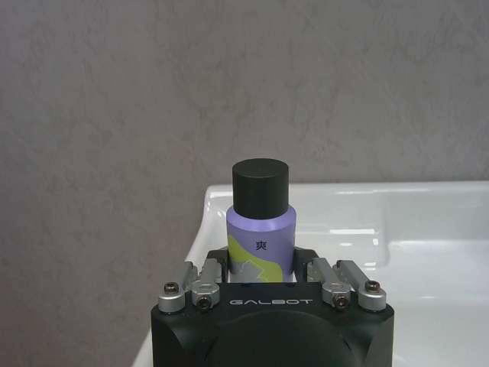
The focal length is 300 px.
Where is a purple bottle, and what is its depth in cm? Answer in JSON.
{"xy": [260, 218], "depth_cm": 18.8}
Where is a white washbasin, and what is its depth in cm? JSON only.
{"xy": [416, 237], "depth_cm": 36.7}
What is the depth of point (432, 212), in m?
0.360
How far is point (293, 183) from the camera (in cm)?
39.2
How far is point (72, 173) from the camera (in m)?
0.420
